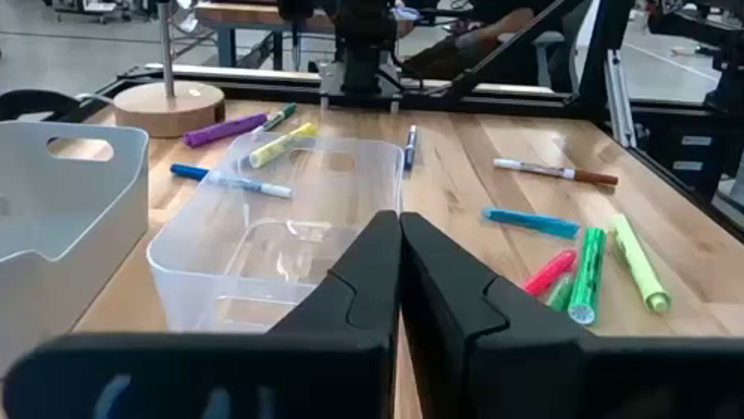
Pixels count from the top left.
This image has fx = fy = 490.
Operator: What's the remaining forward stroke to the pink highlighter at (558, 267)? Tell me briefly.
Robot: I'd say 23.3 cm.
Operator: The pink highlighter at (558, 267) sideways from the fingers: how far? Tell me briefly.
Robot: 14.5 cm to the right or so.
Operator: you need to point at the pink highlighter at (558, 267) - up or down in your camera picture? Tell me briefly.
Robot: It has to go down to point at the pink highlighter at (558, 267).
